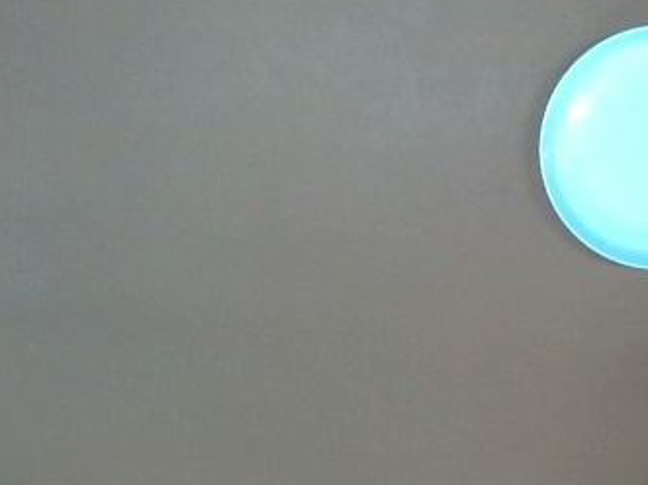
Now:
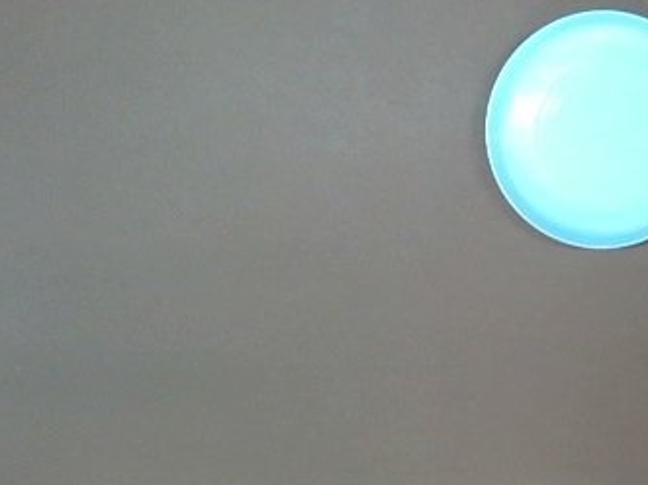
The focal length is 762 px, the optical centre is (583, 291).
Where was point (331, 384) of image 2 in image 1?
[358, 384]
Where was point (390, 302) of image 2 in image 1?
[425, 305]
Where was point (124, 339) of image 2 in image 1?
[146, 322]
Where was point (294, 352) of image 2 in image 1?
[322, 349]
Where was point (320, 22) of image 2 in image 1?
[375, 13]
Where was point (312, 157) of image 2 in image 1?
[356, 151]
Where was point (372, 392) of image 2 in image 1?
[400, 395]
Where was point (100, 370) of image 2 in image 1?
[120, 353]
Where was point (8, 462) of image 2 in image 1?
[17, 439]
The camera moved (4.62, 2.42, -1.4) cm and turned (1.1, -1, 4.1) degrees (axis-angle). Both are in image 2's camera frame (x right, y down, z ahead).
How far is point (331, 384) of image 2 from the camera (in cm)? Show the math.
In image 1: (358, 384)
Lens distortion: small
Without the rotation = (358, 384) rotated by (-1.1, 1, -4.1) degrees = (379, 414)
Parallax in x = 379 - 331 = 48 px
Pixels from centre = 379 - 583 = -204 px
Depth = (focal length * move right - pixels from centre * move ahead) / parallax = (762 * 4.62 - (-204) * (-1.4)) / 48 = (3520.44 - 285.6) / 48 = 3234.84 / 48 = 67.4 cm
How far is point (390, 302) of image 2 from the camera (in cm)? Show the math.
In image 1: (425, 305)
Lens distortion: small
Without the rotation = (425, 305) rotated by (-1.1, 1, -4.1) degrees = (441, 330)
Parallax in x = 441 - 390 = 51 px
Pixels from centre = 441 - 583 = -142 px
Depth = (focal length * move right - pixels from centre * move ahead) / parallax = (762 * 4.62 - (-142) * (-1.4)) / 51 = (3520.44 - 198.8) / 51 = 3321.64 / 51 = 65.1 cm
